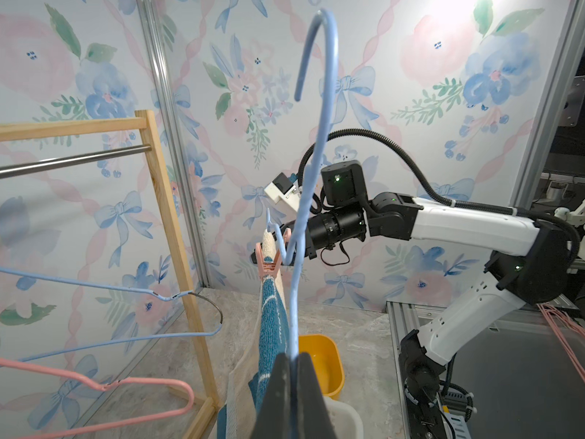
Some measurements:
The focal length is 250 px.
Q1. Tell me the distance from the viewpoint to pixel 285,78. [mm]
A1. 694 mm.

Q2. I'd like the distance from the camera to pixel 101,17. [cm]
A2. 60.9 cm.

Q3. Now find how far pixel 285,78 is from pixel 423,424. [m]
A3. 0.861 m.

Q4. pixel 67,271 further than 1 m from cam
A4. No.

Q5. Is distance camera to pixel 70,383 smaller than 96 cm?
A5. Yes.

